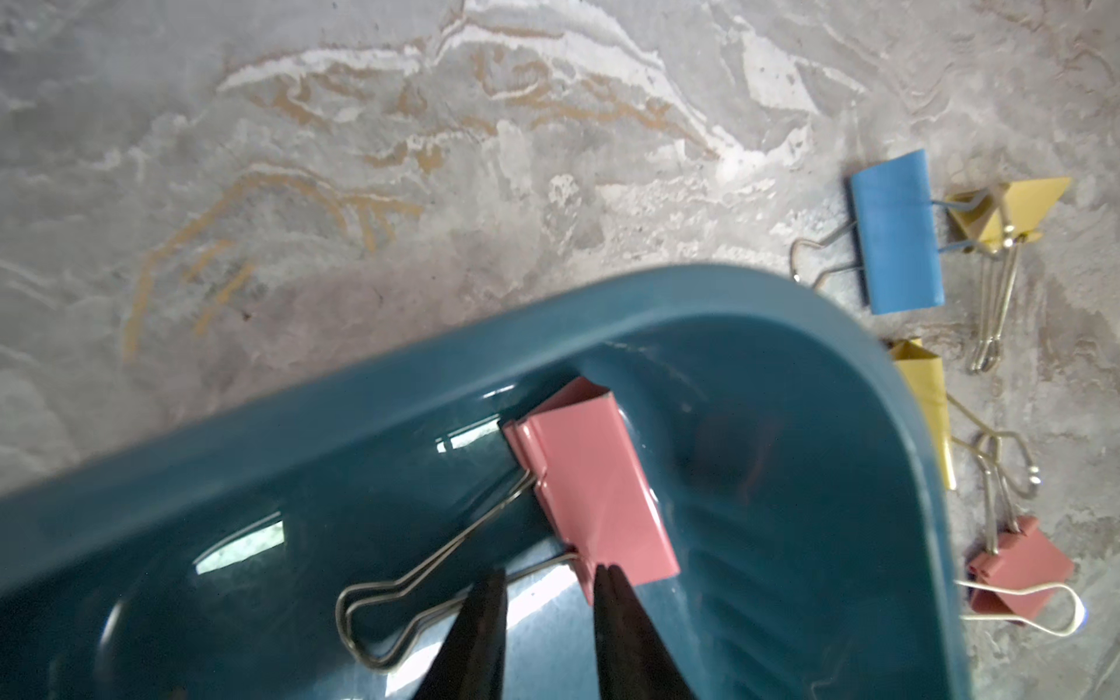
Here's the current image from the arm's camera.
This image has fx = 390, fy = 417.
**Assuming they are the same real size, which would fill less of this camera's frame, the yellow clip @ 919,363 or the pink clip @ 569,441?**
the yellow clip

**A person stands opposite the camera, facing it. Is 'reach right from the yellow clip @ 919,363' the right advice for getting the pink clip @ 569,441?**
yes

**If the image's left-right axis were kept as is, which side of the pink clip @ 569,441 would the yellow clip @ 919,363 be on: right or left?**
right

